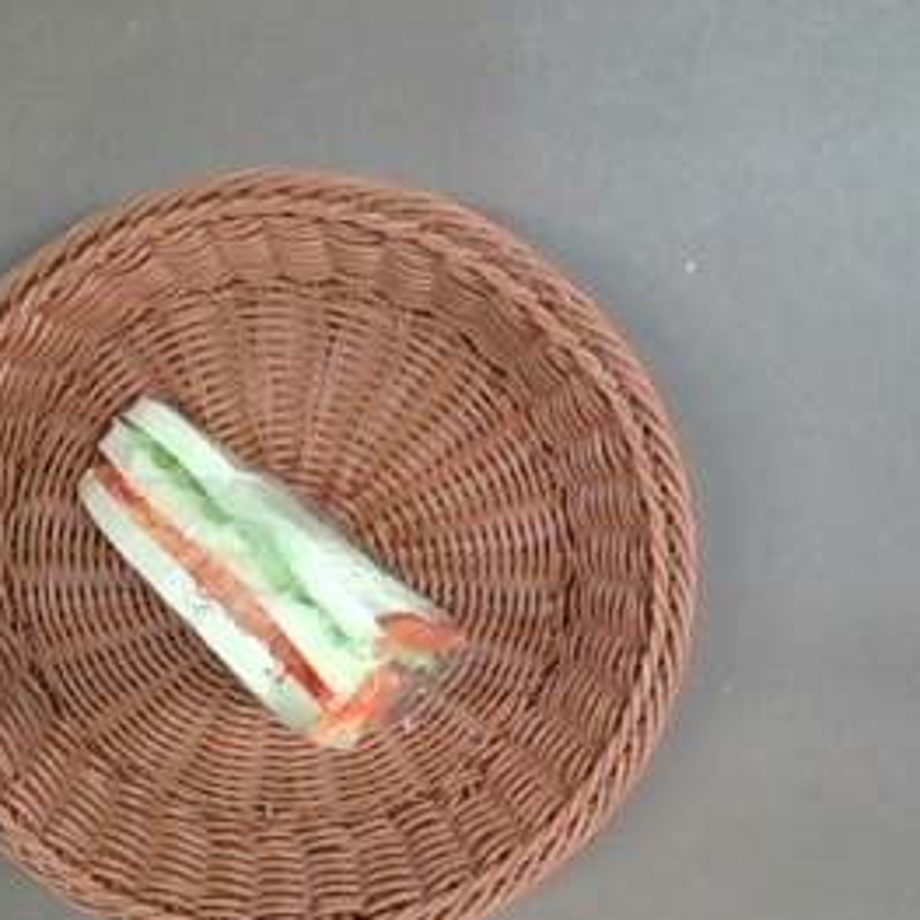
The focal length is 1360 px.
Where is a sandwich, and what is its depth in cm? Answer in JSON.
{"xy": [260, 571], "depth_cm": 44.0}
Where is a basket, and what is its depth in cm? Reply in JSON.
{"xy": [1, 718], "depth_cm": 52.3}
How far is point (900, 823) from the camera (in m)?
0.570
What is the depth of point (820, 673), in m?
0.553
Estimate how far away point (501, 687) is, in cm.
53.8
